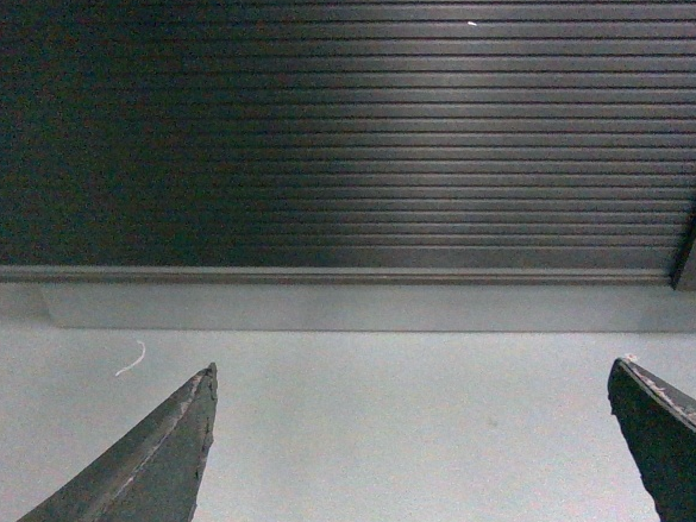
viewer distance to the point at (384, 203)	81.6 cm
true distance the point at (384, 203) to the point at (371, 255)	10.3 cm
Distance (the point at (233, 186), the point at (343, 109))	22.0 cm
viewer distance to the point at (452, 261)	86.5 cm
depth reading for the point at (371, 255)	86.7 cm
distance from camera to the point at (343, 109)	74.5 cm
